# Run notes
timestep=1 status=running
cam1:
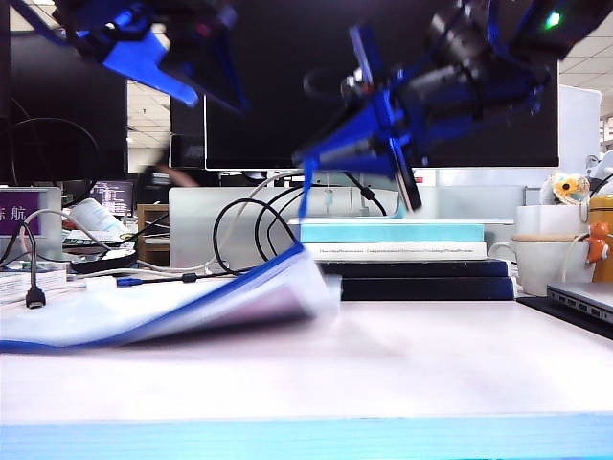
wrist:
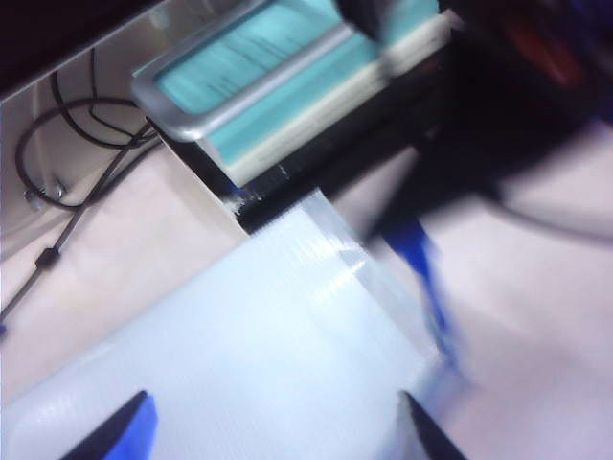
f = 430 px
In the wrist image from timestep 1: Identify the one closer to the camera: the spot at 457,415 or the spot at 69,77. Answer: spot at 457,415
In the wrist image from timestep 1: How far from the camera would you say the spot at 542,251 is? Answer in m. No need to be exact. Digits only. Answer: 0.31
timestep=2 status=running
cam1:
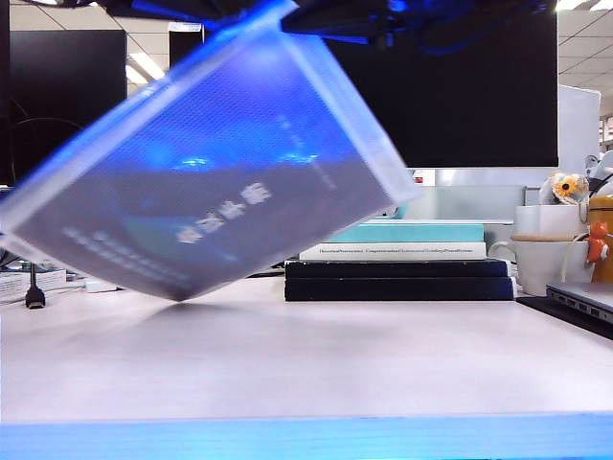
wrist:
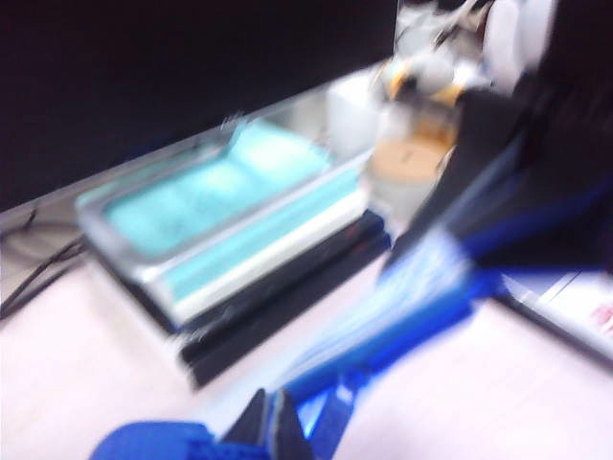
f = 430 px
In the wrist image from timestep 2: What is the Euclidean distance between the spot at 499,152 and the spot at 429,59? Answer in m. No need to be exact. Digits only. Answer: 0.52
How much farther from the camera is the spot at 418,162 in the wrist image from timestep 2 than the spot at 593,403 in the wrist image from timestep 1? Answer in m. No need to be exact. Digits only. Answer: 0.30
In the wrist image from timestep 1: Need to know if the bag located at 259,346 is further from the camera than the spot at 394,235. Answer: Yep
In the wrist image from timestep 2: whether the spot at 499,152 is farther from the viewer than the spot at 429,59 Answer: Nope
